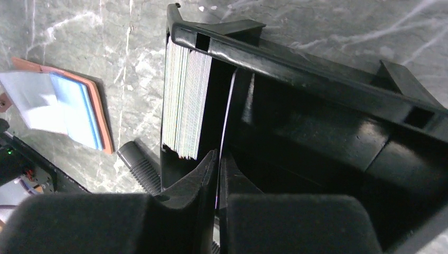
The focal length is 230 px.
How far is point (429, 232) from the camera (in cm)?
9.7
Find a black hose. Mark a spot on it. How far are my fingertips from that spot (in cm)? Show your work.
Where the fingertips would meet: at (219, 154), depth ≈ 14.9 cm
Black hose: at (131, 155), depth ≈ 27.0 cm
Forward = object depth - fingertip depth = 27.0 - 14.9 = 12.1 cm
Right of the fingertips ≈ -10.9 cm
Down from the fingertips ≈ 1.7 cm
Distance = √(forward² + right² + down²) = √(12.1² + (-10.9)² + 1.7²) = 16.4 cm
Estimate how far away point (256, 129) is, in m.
0.19
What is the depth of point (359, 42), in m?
0.14
